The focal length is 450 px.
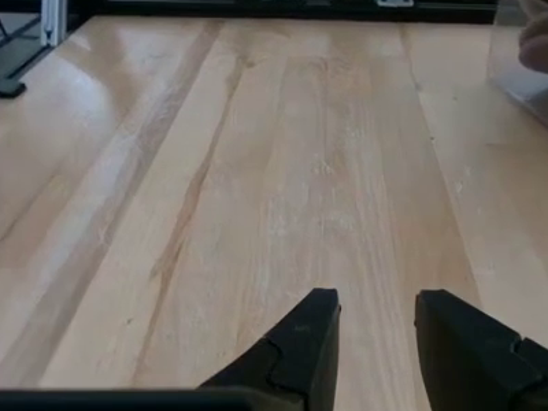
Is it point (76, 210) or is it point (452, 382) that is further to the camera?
point (76, 210)

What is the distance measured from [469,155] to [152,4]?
48.4 cm

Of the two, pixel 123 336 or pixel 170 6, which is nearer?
pixel 123 336

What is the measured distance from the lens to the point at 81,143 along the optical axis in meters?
0.40

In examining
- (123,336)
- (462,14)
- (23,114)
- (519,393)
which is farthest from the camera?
(462,14)

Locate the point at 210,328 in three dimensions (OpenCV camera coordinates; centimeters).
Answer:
(-3.3, 6.6, 24.4)

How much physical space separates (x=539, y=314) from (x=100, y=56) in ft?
1.68

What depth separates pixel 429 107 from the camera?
41.8 centimetres

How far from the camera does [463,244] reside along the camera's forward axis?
0.911 ft

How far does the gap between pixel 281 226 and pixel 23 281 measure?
155 millimetres

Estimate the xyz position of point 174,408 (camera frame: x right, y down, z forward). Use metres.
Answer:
(-0.008, 0.016, 0.036)

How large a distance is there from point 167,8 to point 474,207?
1.674 feet

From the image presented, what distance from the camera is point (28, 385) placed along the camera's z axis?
8.92 inches

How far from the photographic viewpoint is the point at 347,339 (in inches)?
9.08

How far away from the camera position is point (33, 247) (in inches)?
11.87

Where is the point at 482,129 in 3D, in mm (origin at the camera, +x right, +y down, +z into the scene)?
(190, -69, 385)

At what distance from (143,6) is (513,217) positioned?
21.93 inches

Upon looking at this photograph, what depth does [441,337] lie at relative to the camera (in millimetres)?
80

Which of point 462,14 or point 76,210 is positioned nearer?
point 76,210

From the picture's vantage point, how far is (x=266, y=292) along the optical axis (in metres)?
0.26

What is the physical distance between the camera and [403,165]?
349 mm

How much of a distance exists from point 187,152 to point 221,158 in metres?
0.03

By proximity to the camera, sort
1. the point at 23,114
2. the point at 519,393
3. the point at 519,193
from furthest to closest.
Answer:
the point at 23,114, the point at 519,193, the point at 519,393
